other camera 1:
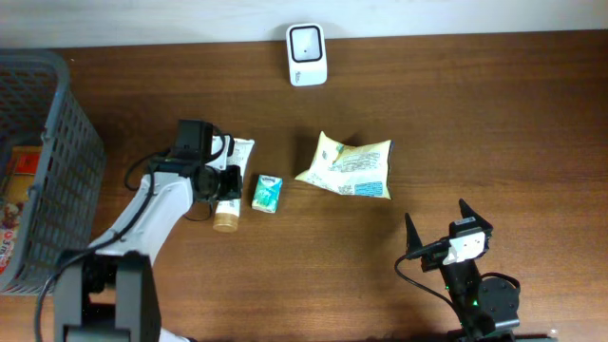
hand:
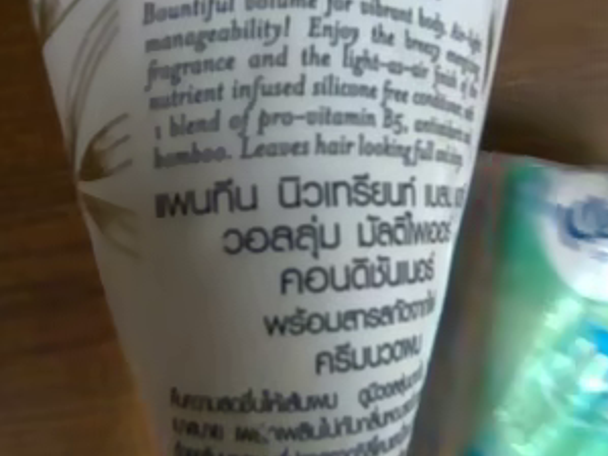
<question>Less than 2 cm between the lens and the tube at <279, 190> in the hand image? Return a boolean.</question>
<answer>false</answer>
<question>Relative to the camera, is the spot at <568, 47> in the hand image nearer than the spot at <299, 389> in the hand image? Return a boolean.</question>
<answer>false</answer>
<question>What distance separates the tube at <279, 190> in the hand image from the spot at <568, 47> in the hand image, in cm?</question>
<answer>About 12.4 cm apart.</answer>
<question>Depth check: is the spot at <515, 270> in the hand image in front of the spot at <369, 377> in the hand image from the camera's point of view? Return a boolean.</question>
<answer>false</answer>
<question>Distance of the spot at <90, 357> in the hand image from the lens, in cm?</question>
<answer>Maybe 14.0 cm.</answer>
